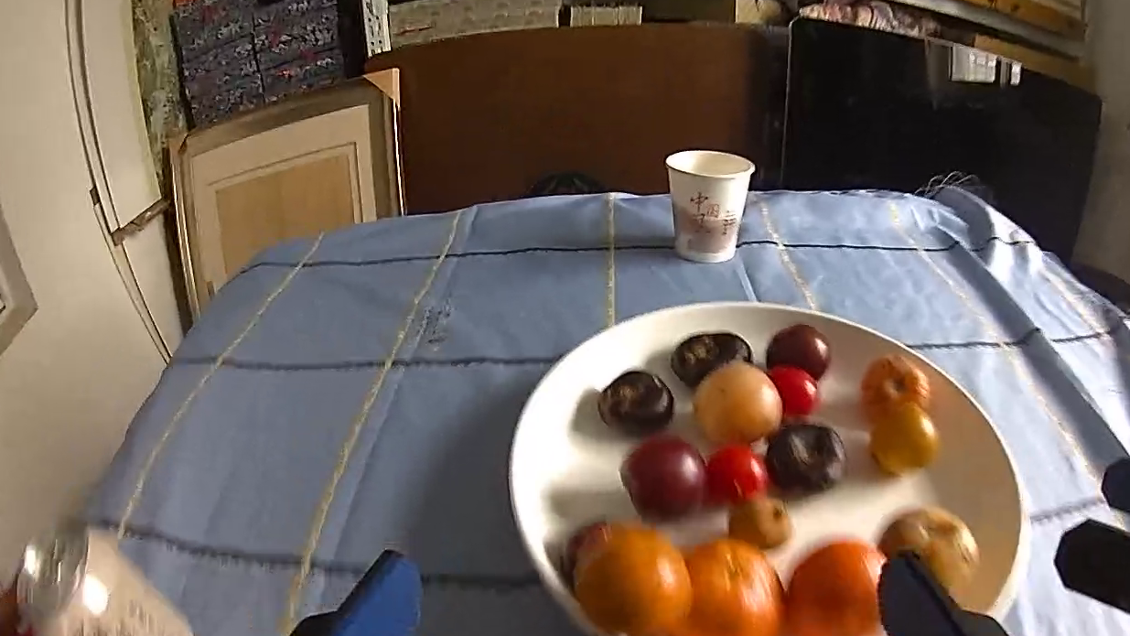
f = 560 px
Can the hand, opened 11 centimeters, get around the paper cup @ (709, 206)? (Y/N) Y
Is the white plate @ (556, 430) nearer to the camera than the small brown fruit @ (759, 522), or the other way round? The small brown fruit
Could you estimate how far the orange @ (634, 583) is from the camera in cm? ~18 centimeters
